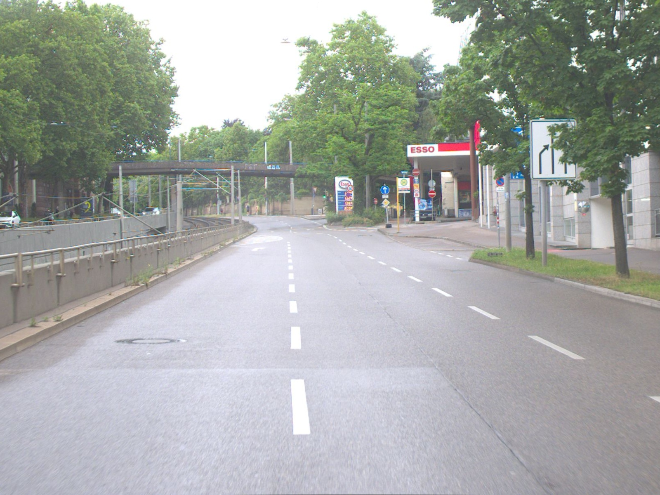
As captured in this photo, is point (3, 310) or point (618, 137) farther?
point (618, 137)

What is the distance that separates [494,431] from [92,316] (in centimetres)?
1092

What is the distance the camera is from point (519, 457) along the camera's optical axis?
9.13m

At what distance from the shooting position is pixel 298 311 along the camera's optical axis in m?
22.7

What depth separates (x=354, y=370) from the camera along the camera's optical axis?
14085mm

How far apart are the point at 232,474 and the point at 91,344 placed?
878 cm

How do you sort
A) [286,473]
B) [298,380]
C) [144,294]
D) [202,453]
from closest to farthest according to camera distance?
[286,473], [202,453], [298,380], [144,294]

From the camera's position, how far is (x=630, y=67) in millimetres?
28891

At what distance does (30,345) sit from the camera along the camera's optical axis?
15.5 metres

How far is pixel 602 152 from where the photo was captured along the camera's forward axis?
31.5 m

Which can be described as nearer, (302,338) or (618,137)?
(302,338)

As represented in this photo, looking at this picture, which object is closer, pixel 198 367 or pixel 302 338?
pixel 198 367

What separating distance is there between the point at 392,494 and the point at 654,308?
16.5 m

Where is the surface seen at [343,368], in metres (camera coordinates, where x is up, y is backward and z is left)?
(-1.21, -14.20, -0.13)

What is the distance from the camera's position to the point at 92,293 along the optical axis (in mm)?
23807

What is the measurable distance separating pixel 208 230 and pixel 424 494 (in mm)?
46924

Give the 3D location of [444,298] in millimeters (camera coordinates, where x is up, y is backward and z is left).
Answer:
(-945, -26598, -2156)

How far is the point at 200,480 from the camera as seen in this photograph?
8221 mm

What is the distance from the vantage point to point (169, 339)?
57.3ft

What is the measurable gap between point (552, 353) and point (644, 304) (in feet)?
30.6

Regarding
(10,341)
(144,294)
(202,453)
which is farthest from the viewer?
(144,294)

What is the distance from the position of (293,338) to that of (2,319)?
11.6ft

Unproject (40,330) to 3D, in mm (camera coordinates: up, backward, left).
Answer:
(-988, -17032, 3478)
